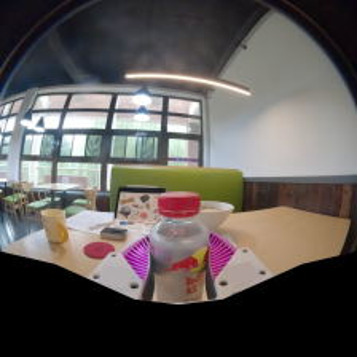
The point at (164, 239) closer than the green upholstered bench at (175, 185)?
yes
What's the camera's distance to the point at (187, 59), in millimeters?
~2003 millimeters
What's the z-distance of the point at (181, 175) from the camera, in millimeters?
~1258 millimeters
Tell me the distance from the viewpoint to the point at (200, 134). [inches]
~129.3 inches
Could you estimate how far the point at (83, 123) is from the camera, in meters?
~2.492 meters
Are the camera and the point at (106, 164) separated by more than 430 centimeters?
no
